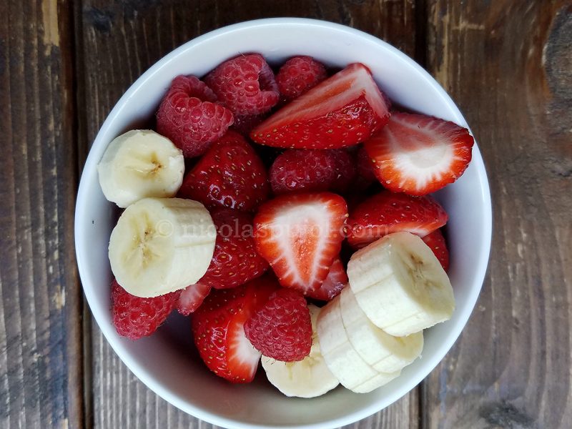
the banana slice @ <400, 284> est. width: 1.2 in.
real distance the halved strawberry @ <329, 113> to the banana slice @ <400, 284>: 2.1 in.
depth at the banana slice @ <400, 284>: 9.6 in.
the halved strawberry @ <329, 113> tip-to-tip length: 1.6 in.
